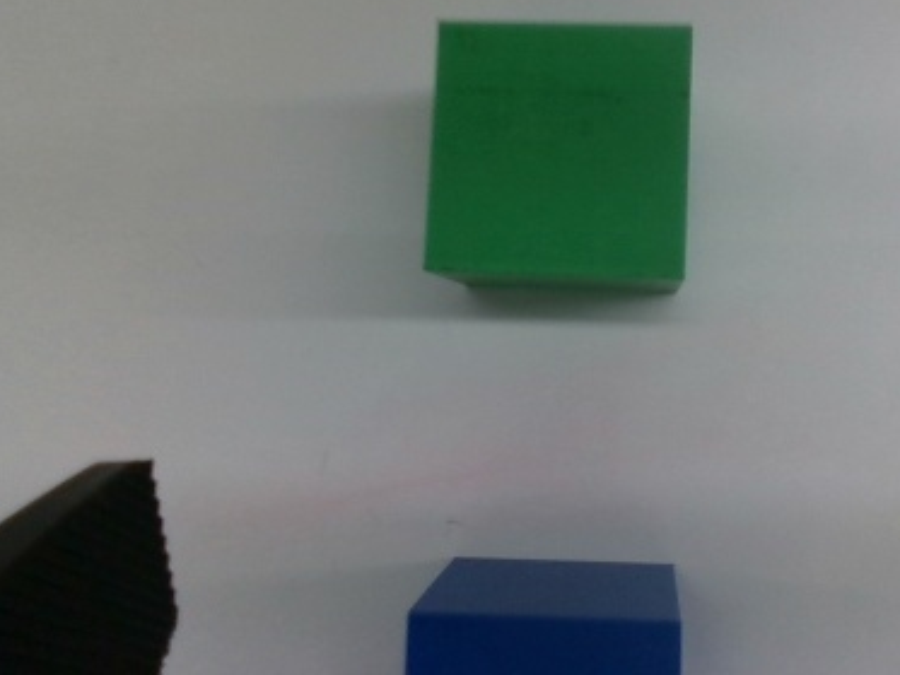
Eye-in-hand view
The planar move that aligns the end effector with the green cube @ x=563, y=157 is 0.4 centimetres left and 1.8 centimetres up.
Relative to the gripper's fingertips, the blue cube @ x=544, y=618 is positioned 0.7 centimetres left, 5.8 centimetres down and 5.9 centimetres forward.
